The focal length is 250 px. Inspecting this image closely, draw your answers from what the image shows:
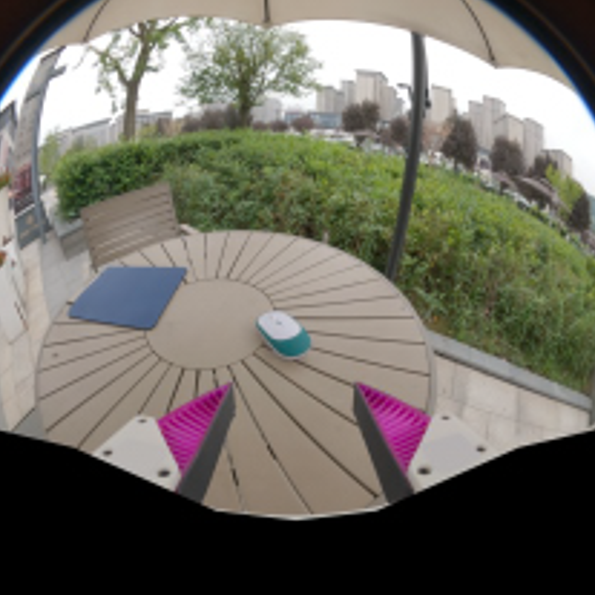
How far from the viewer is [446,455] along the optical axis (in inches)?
2.66

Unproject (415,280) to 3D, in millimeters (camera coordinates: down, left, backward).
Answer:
(-111, -779, -1537)

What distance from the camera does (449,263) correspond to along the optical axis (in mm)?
1468

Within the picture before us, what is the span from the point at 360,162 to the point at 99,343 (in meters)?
2.458

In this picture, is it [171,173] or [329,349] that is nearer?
[329,349]

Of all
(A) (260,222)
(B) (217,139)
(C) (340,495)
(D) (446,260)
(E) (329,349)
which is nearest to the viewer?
(C) (340,495)

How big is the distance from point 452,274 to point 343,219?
86.9 cm

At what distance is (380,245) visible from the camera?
1632 mm

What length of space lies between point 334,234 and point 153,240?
125.1 centimetres

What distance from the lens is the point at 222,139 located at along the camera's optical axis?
2890 mm

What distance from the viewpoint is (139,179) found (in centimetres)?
260.1

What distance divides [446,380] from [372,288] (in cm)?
109.3

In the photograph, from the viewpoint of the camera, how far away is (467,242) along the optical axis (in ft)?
4.599

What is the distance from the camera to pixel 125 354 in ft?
1.080

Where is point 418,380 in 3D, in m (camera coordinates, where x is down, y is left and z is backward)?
(0.127, -0.183, -0.337)

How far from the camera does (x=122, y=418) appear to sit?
9.57 inches

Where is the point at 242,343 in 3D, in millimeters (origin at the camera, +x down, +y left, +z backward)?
(72, 85, -382)

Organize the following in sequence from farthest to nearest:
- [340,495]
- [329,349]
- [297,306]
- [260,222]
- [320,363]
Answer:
[260,222] → [297,306] → [329,349] → [320,363] → [340,495]

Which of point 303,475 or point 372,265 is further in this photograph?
point 372,265

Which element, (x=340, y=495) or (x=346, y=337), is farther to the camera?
(x=346, y=337)

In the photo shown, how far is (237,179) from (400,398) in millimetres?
2500

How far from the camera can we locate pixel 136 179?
2.562m

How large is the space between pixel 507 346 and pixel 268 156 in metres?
2.793
